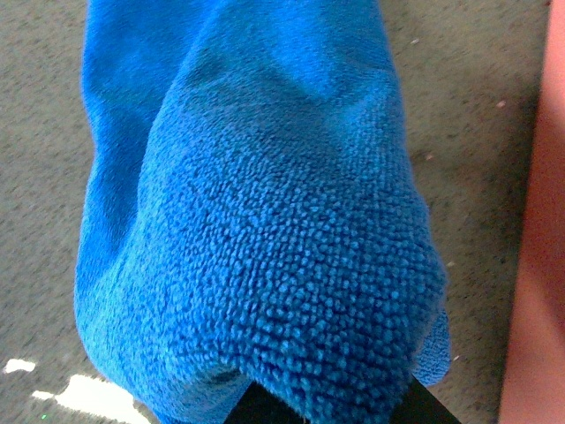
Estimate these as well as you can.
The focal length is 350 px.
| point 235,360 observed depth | 6.1 cm. |
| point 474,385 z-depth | 18.1 cm. |
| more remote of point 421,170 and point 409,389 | Point 421,170. |
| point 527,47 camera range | 20.1 cm. |
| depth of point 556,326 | 12.2 cm. |
